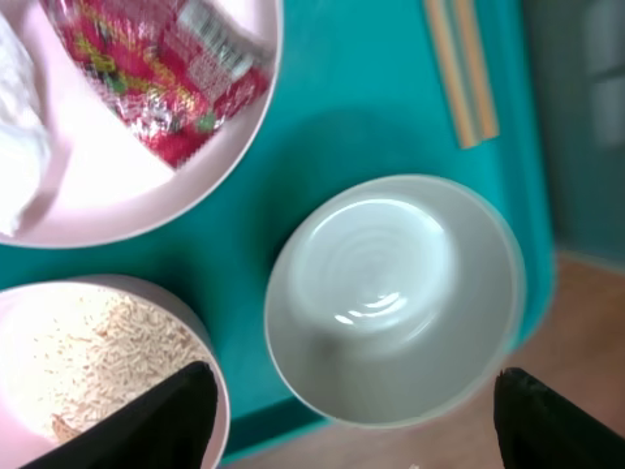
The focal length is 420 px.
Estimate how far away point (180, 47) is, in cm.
17.2
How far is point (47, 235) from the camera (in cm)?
18.0
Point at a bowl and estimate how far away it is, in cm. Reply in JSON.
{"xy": [396, 288], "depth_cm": 23.5}
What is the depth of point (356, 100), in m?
0.211
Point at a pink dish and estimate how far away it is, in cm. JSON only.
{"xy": [112, 193], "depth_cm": 19.1}
